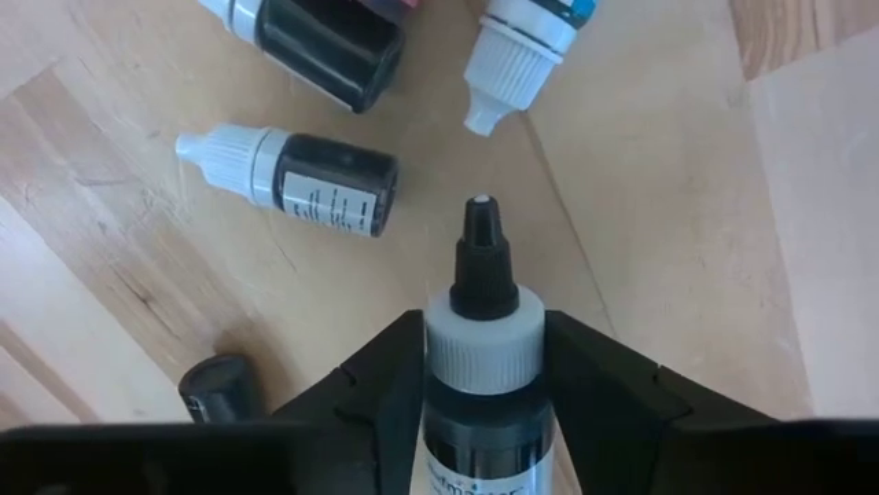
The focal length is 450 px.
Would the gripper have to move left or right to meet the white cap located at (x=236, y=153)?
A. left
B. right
A. left
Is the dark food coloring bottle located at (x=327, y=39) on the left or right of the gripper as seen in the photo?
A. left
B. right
A. left
